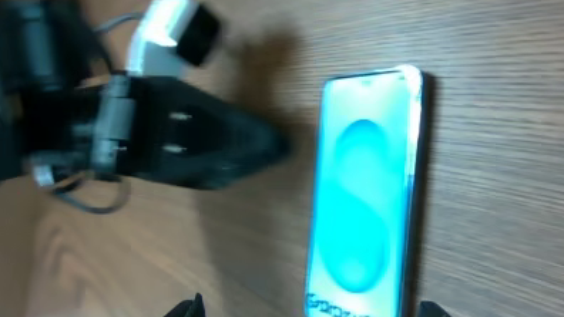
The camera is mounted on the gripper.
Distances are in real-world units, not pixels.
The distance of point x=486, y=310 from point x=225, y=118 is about 0.177 metres.
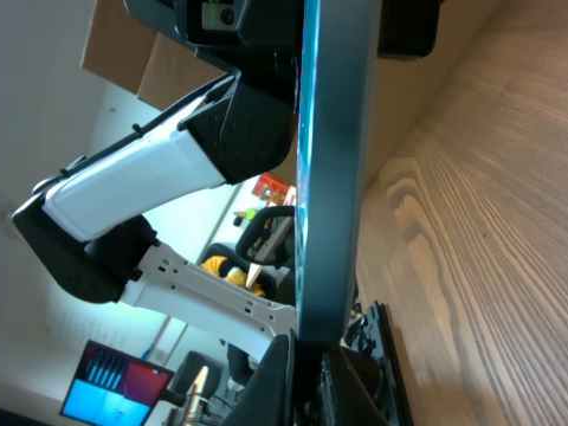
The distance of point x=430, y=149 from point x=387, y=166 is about 0.170 metres.
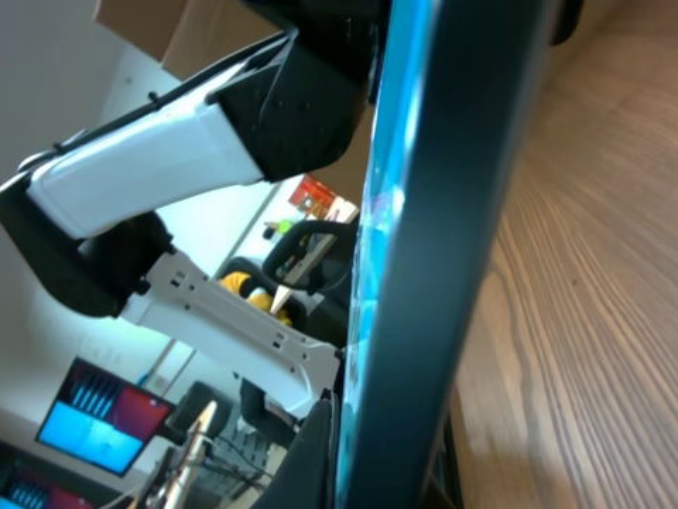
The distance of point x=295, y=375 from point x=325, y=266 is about 1.766 metres.
